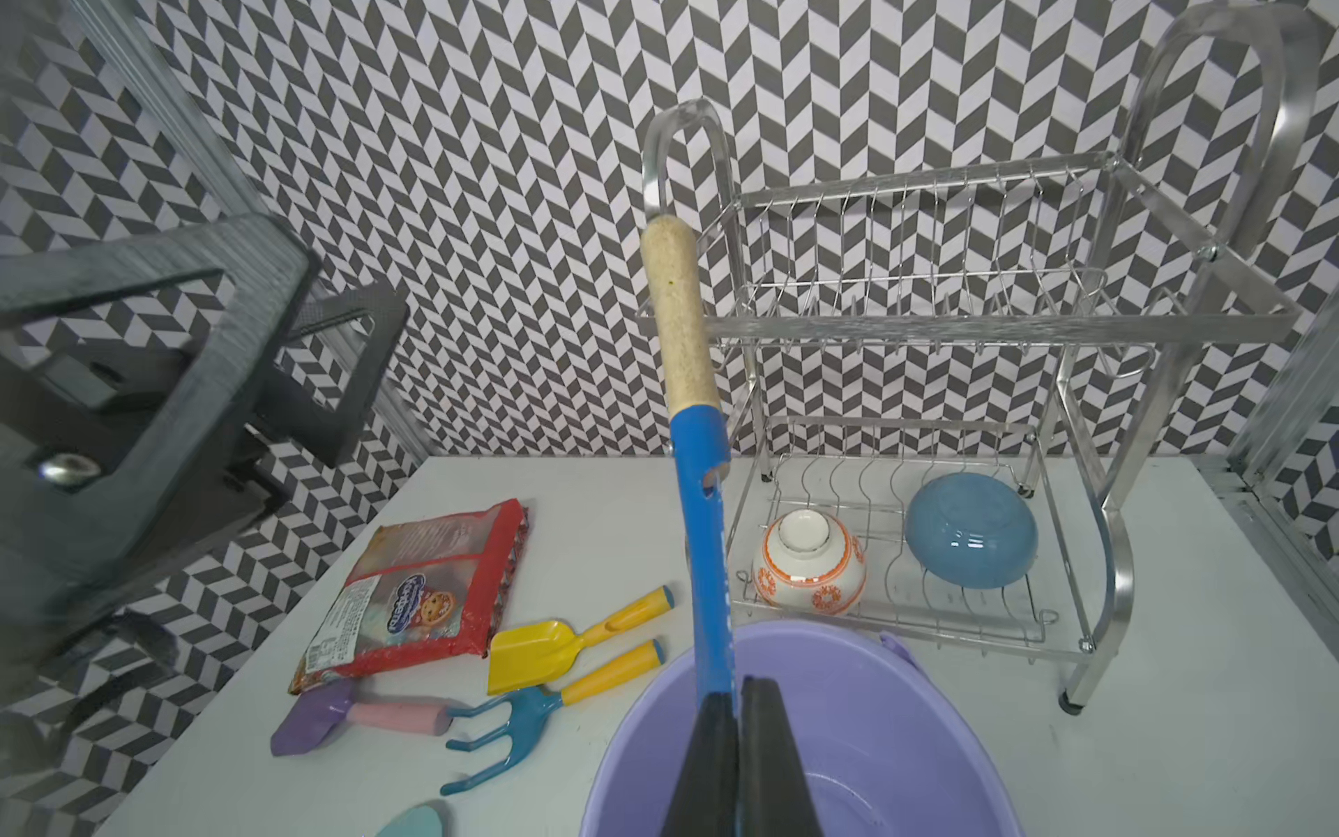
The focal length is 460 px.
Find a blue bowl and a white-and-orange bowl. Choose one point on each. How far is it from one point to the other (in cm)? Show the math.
Blue bowl: pixel (971, 536), depth ≈ 41.0 cm
White-and-orange bowl: pixel (807, 562), depth ≈ 41.4 cm
Offset across the image ≈ 14.3 cm
Depth offset = 41.4 − 41.0 = 0.4 cm
Distance = √(offset across the image² + depth offset²) = √(14.3² + 0.4²) = 14.3 cm
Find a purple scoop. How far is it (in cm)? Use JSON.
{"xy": [311, 720], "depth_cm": 48.6}
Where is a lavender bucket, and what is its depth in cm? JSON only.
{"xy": [630, 724], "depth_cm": 26.1}
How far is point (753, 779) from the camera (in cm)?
6.4
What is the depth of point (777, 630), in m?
0.289
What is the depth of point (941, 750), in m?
0.246
